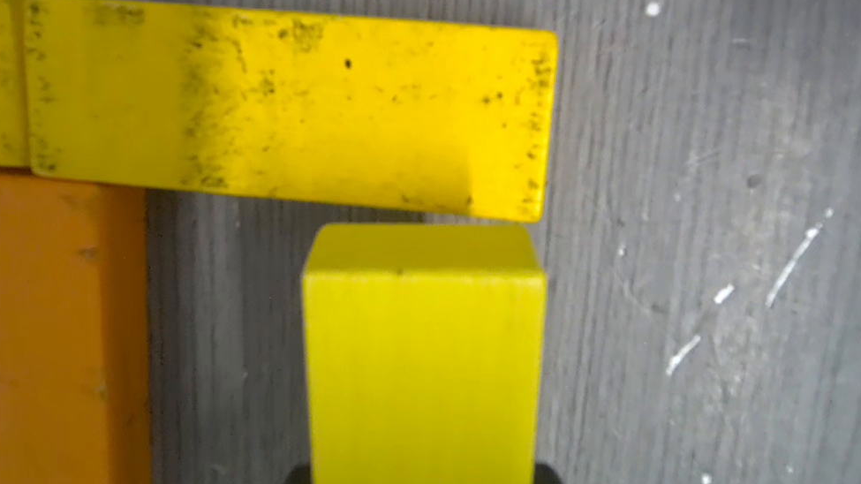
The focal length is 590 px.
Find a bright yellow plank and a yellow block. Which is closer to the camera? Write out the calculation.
Bright yellow plank: pixel (328, 109), depth ≈ 9.7 cm
Yellow block: pixel (423, 300), depth ≈ 7.1 cm
Depths: 7.1 < 9.7
Closer to the camera: yellow block
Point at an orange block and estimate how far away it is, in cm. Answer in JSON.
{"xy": [52, 238], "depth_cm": 10.5}
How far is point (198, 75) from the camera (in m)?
0.098
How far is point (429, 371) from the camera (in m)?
0.074
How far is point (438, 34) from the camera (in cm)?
9.4
